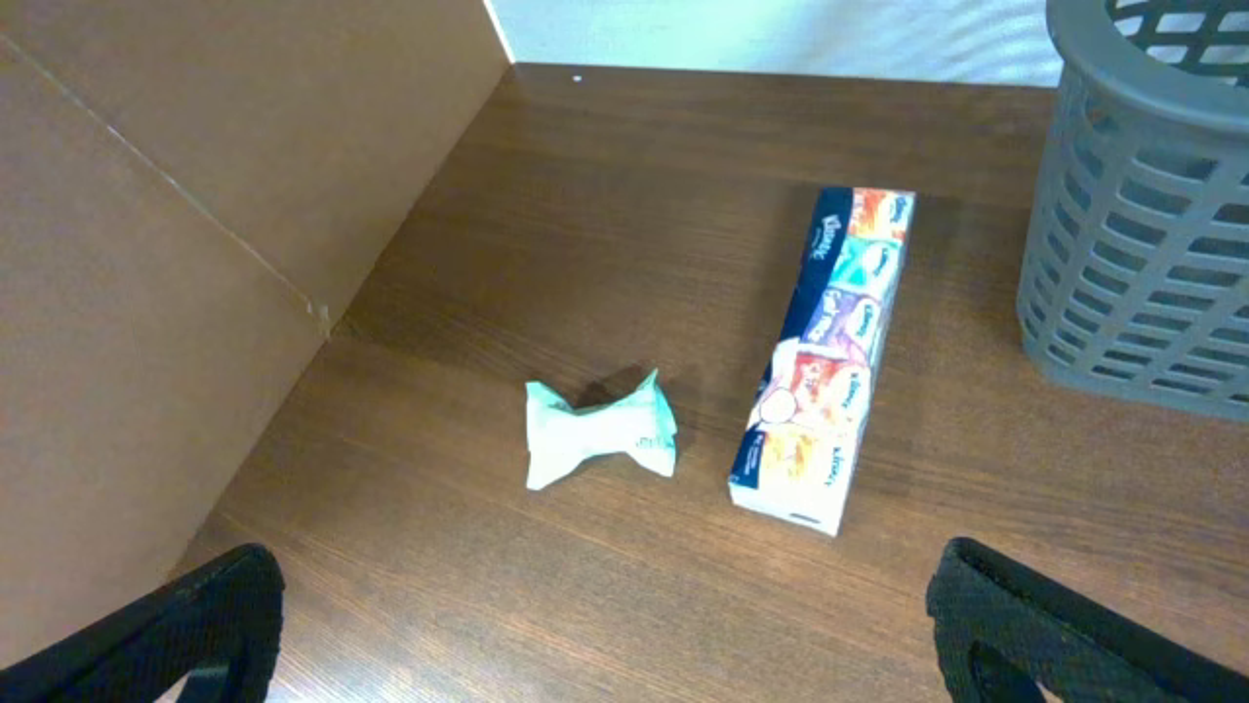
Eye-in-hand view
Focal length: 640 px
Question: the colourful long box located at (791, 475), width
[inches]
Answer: Around 2.7 in across.

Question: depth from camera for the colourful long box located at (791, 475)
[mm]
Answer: It's 405 mm away.

